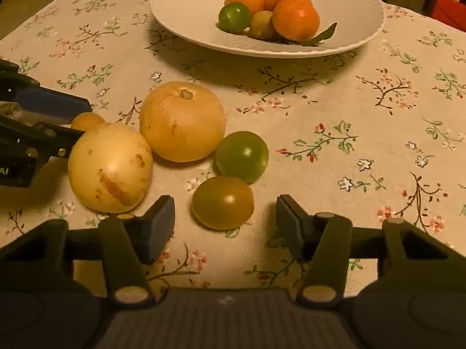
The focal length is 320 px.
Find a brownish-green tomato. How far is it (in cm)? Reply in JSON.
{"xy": [223, 202], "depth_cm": 15.4}
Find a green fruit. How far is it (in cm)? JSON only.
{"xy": [242, 155], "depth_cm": 17.5}
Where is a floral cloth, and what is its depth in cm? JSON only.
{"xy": [427, 126], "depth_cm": 20.1}
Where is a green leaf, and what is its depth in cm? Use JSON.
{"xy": [330, 30], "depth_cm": 21.8}
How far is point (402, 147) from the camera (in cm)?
19.0
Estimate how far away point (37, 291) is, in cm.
5.0
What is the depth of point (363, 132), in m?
0.200
